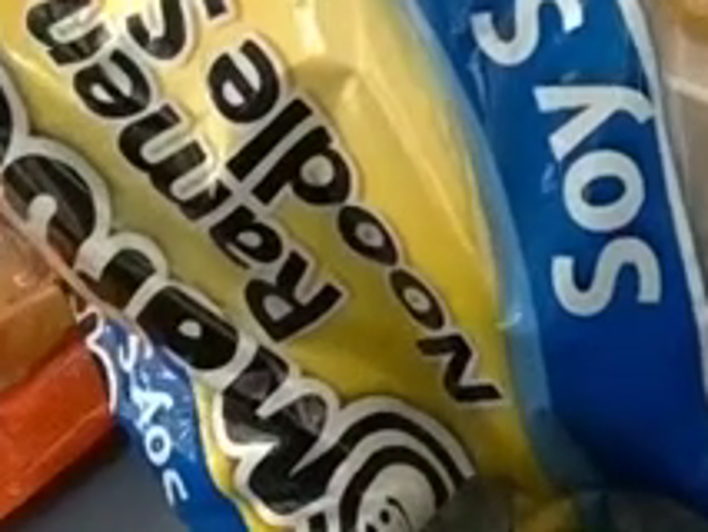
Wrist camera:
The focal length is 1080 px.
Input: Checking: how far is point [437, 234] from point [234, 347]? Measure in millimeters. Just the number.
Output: 20
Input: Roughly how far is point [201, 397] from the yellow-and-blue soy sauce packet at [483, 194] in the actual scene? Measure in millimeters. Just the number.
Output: 31
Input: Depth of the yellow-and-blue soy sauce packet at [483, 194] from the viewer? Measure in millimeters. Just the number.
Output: 88
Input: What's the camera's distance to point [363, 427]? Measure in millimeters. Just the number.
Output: 93
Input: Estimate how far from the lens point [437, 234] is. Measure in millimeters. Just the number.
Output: 89
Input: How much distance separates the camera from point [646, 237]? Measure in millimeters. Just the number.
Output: 86
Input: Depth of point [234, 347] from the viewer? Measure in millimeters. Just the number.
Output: 94
